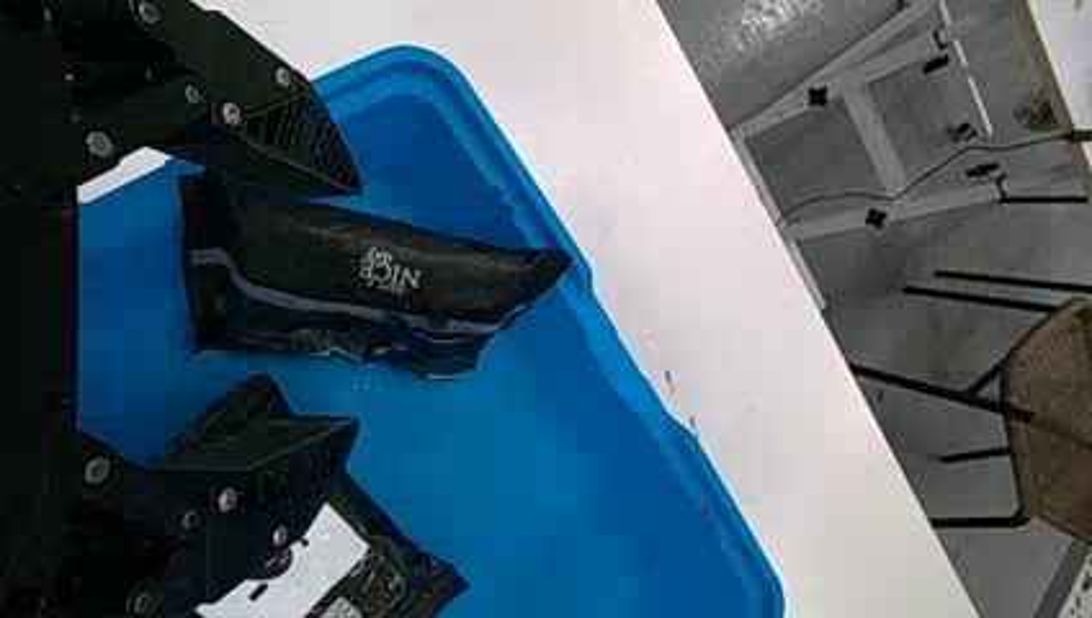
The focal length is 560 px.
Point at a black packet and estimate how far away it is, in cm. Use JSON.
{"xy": [320, 279], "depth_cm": 19.7}
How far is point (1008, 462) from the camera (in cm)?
188.5
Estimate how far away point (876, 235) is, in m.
1.649
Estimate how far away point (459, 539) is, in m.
0.283
